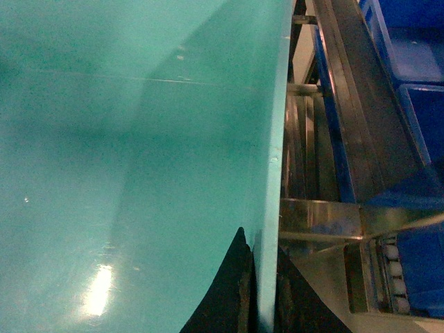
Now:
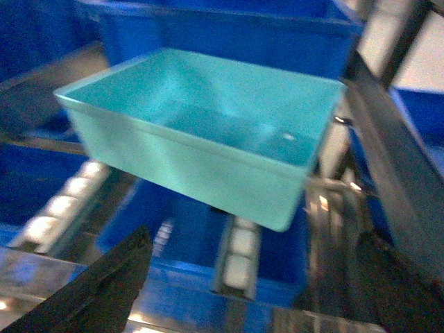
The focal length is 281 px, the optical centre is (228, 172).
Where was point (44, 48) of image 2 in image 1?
out of view
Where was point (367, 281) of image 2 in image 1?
on the gripper
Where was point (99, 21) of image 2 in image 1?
out of view
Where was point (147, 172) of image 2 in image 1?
hidden
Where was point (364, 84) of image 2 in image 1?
out of view
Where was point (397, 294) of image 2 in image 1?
on the gripper
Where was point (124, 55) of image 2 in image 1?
out of view
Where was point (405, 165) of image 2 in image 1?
[359, 62]
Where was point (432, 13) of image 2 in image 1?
out of view
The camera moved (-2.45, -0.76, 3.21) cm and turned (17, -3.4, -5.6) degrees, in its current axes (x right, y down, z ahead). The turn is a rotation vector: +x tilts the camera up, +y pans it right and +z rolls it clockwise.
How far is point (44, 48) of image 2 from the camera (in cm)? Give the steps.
Match in image 1: out of view, so can't triangulate
Depth ≈ 67.8 cm
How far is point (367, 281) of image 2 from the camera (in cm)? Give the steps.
Match in image 1: it moves with the camera, so can't triangulate
Depth ≈ 9.3 cm
